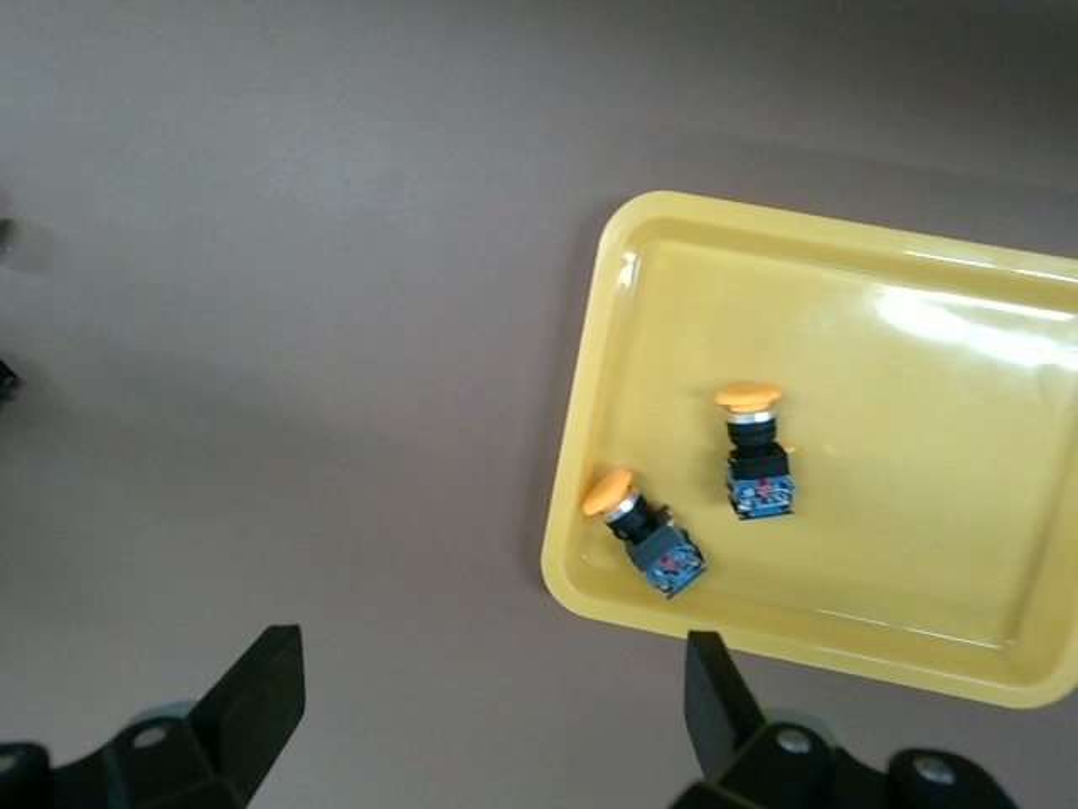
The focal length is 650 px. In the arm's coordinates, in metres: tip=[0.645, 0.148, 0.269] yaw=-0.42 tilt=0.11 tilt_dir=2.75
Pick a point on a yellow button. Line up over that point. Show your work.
Yellow button: pixel (612, 489)
Where the gripper would land: (565, 457)
Error right in the image ≈ 0.028 m
Error up in the image ≈ -0.018 m
Image right, in the arm's axes = (cos(yaw), sin(yaw)) = (cos(-0.42), sin(-0.42)) = (0.913, -0.408)
Image up, in the arm's axes = (-sin(yaw), cos(yaw)) = (0.408, 0.913)
Move = error right × image right + error up × image up = 0.028 × (0.913, -0.408) + (-0.018) × (0.408, 0.913) = (0.018, -0.028) m
Target = tip + move = (0.645, 0.148) + (0.018, -0.028) = (0.663, 0.120) m
Length of the move = √(0.018² + (-0.028)²) = 0.033 m
Lined up already (within 0.02 m)? 0.033 ≥ 0.02, so no
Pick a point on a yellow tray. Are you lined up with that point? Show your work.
Yellow tray: pixel (922, 353)
Where the gripper would land: (565, 457)
Error right in the image ≈ 0.216 m
Error up in the image ≈ 0.060 m
Image right, in the arm's axes = (cos(yaw), sin(yaw)) = (cos(-0.42), sin(-0.42)) = (0.913, -0.408)
Image up, in the arm's axes = (-sin(yaw), cos(yaw)) = (0.408, 0.913)
Move = error right × image right + error up × image up = 0.216 × (0.913, -0.408) + 0.060 × (0.408, 0.913) = (0.222, -0.033) m
Target = tip + move = (0.645, 0.148) + (0.222, -0.033) = (0.867, 0.115) m
Length of the move = √(0.222² + (-0.033)²) = 0.224 m
Lined up (within 0.02 m)? 0.224 ≥ 0.02, so no
